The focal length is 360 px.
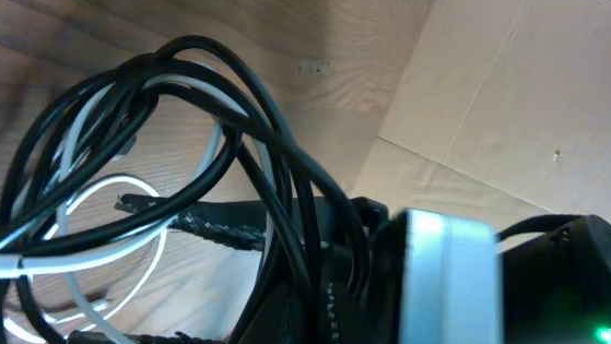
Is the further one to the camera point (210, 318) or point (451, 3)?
point (451, 3)

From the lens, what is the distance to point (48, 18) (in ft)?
0.474

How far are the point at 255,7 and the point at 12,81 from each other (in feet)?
0.527

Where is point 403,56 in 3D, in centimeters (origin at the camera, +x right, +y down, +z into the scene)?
(20.9, -24.6, 75.2)

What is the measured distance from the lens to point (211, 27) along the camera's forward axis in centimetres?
22.7

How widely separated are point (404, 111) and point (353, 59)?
0.389 metres

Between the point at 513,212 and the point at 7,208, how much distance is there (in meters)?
0.852

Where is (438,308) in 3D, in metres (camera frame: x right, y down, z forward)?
(0.031, 0.032, 0.081)

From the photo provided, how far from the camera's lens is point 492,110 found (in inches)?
29.99

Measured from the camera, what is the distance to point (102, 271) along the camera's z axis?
0.772 ft

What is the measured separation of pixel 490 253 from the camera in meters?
0.086

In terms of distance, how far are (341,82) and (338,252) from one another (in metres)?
0.379

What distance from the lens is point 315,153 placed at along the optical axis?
20.41 inches

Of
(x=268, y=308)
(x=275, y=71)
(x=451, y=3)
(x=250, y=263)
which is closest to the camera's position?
(x=268, y=308)

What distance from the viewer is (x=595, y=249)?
13.1 cm

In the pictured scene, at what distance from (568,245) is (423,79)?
733mm

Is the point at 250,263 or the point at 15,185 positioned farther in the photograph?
the point at 250,263

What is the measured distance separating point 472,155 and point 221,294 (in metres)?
0.621

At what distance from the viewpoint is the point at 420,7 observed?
68.8 cm

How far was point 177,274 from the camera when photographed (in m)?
0.325

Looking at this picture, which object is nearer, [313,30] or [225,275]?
[313,30]

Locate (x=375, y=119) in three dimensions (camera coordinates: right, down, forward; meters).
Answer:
(0.153, -0.114, 0.777)

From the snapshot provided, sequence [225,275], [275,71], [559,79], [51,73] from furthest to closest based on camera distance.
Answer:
[559,79] → [225,275] → [275,71] → [51,73]
